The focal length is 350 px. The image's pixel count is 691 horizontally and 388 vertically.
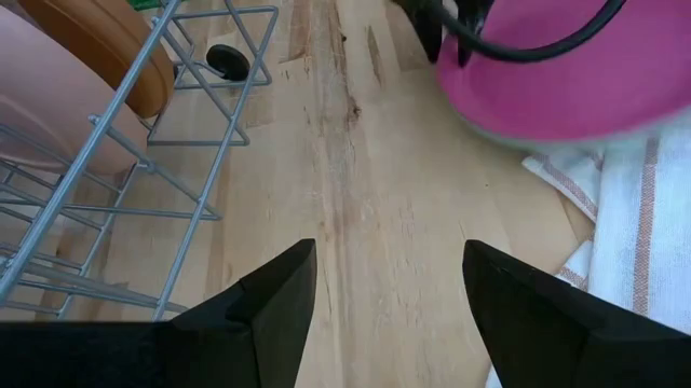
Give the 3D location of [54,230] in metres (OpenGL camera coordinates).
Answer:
(-0.290, -0.032, -0.341)

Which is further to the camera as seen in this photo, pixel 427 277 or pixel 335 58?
pixel 335 58

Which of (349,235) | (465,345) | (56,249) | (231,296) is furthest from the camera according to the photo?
(56,249)

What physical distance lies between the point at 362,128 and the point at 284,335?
10.35 inches

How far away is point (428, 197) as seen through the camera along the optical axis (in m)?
0.275

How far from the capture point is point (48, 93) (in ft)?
0.648

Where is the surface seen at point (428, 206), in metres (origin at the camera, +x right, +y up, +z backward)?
(0.062, -0.007, -0.272)

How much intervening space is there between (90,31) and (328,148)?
0.607 feet

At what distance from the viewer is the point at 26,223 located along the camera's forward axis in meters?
0.350

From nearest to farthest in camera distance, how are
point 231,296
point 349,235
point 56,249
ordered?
point 231,296, point 349,235, point 56,249

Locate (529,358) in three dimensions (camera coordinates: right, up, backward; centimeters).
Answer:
(3.7, -3.3, -7.1)

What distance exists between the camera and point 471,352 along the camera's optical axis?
0.220m

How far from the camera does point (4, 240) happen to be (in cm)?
34.4

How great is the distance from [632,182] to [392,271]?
17.5cm

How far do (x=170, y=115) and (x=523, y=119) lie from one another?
0.350 meters

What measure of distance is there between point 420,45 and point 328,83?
0.330 ft

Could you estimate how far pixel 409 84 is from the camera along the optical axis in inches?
13.13

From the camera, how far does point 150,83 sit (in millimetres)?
262

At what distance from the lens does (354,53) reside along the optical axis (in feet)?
1.212

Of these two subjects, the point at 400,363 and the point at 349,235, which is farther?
the point at 349,235

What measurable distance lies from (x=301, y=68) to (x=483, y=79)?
186 millimetres

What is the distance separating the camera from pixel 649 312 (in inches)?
7.89

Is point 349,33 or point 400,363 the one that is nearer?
point 400,363
